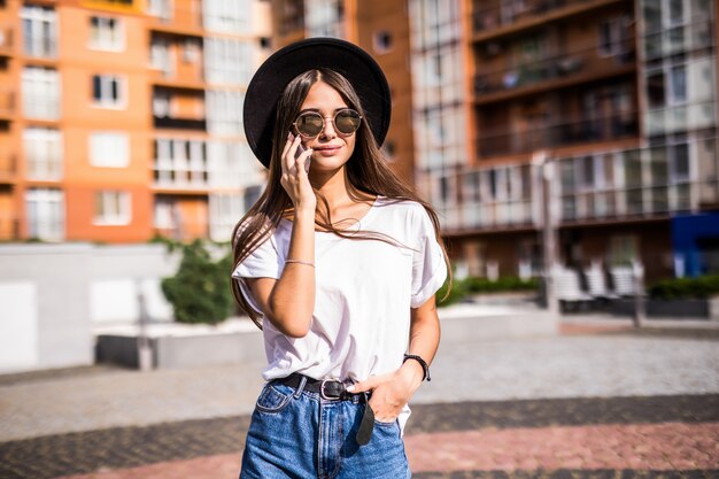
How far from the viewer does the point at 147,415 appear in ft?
28.3

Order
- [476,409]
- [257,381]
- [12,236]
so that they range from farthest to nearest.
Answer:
[12,236], [257,381], [476,409]

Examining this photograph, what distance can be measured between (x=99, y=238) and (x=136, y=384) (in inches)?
1204

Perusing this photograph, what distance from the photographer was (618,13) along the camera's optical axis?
3341 centimetres

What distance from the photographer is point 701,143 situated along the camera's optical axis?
30.0 meters

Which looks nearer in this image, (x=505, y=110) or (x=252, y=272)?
(x=252, y=272)

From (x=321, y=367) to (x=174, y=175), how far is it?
138ft

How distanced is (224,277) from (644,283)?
21096mm

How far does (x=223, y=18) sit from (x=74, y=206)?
1364cm

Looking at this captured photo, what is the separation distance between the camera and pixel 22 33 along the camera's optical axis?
38219 mm

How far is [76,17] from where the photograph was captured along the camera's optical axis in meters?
38.8

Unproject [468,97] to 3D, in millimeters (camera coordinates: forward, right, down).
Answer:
(38781, 4916, -6451)

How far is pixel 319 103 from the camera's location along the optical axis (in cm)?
232

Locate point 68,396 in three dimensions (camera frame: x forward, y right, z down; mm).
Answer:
(10352, -3520, 1902)

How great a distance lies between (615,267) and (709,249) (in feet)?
12.7

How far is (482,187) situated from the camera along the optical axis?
37.3 metres

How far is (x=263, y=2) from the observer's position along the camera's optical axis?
158 feet

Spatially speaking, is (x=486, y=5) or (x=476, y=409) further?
(x=486, y=5)

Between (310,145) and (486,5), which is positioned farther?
(486,5)

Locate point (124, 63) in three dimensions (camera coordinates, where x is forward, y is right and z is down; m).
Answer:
(40.12, -11.01, -8.24)

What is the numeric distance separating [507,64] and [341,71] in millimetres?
36851

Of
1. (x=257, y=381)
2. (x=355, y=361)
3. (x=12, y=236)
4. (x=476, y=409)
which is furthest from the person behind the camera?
(x=12, y=236)

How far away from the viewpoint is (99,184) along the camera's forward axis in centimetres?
3988
